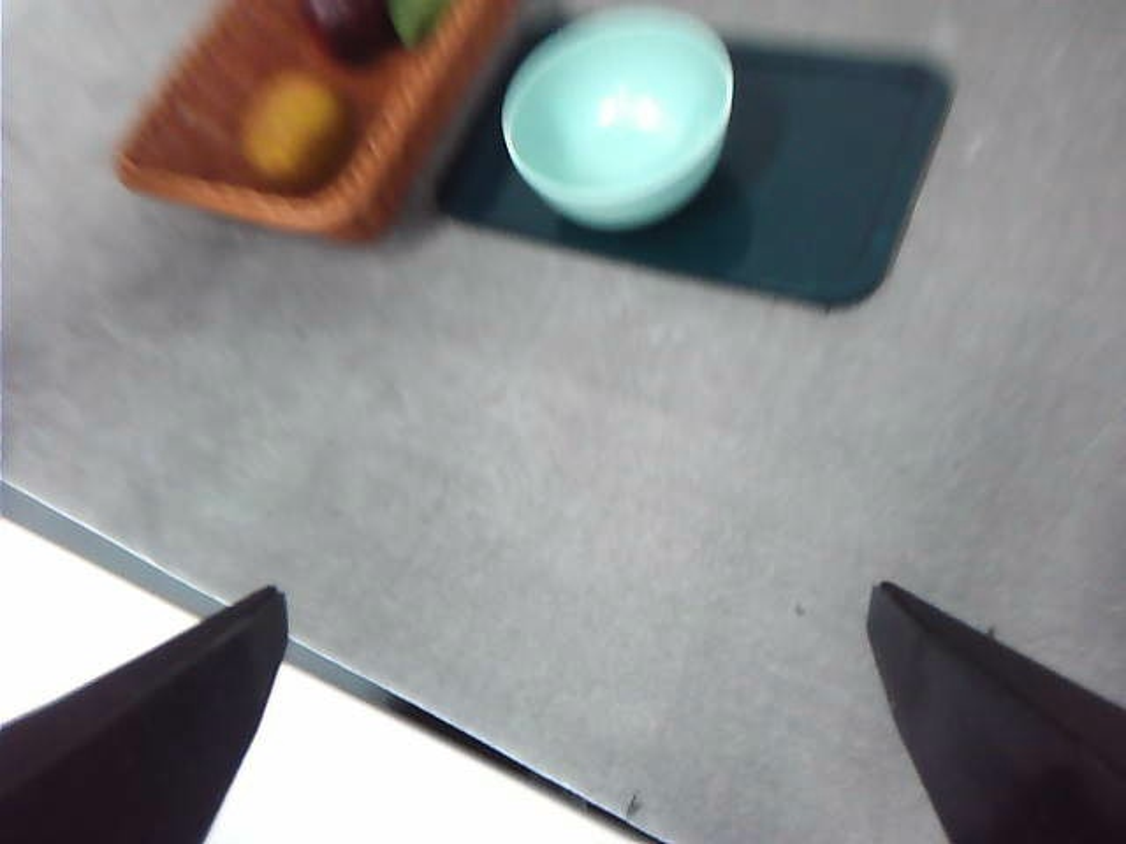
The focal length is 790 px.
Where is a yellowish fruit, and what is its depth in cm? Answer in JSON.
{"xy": [291, 123], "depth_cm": 46.4}
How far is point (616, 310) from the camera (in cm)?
42.5
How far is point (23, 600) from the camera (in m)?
0.448
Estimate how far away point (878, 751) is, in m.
0.315
